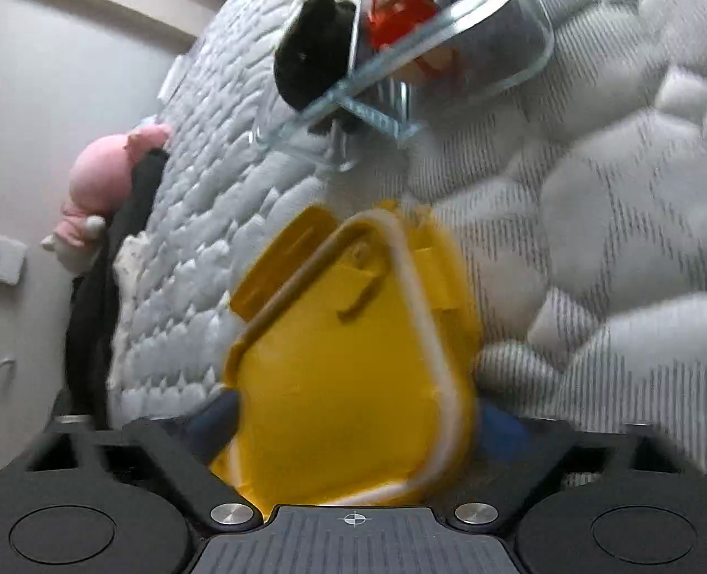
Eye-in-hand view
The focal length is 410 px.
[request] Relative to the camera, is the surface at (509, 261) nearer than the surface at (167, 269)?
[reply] yes
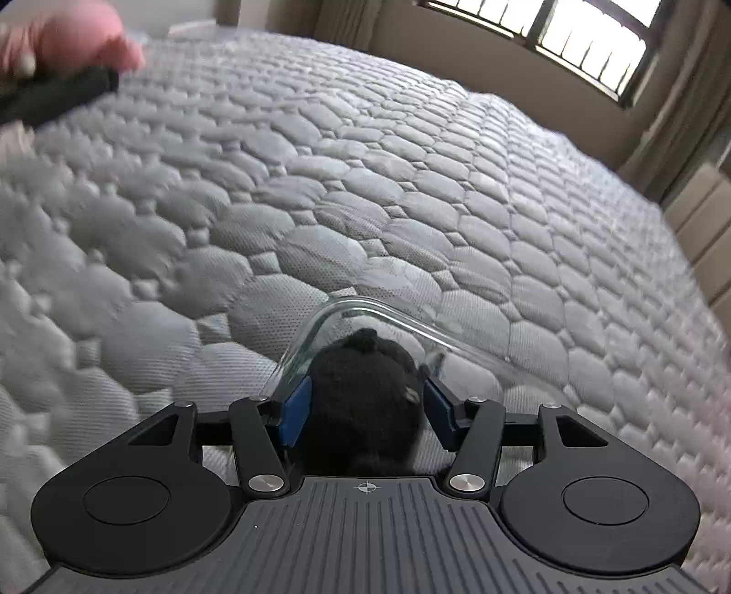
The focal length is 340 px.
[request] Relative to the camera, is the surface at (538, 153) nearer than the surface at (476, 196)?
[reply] no
